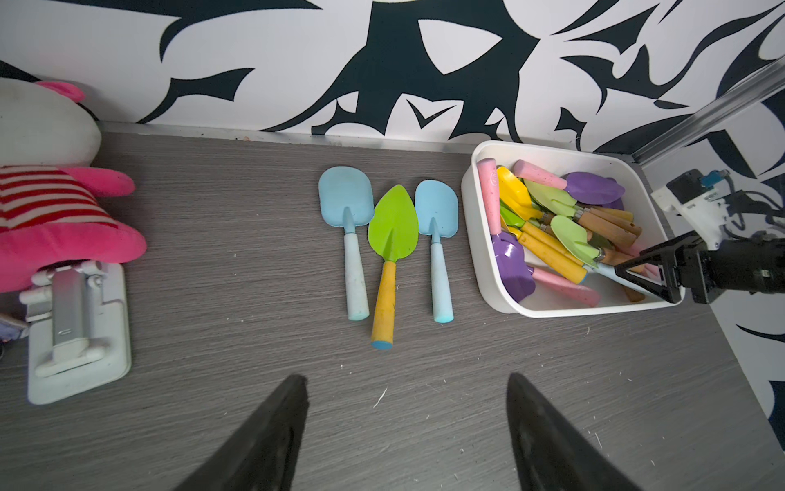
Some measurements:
> How much farther forward along the gripper's axis is the yellow handle at (385, 299) than the fingertips? Round it.
The yellow handle at (385, 299): 20 centimetres.
> How much farther forward along the gripper's axis is the blue shovel at (344, 185) than the fingertips? Round it.
The blue shovel at (344, 185): 31 centimetres.
> How much farther forward along the gripper's axis is the storage box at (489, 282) than the fingertips? Round it.
The storage box: 24 centimetres.
> Tell me the sideways offset of the blue shovel at (344, 185) relative to the end effector. Round it.
8 centimetres left to line up with the blue shovel at (344, 185).
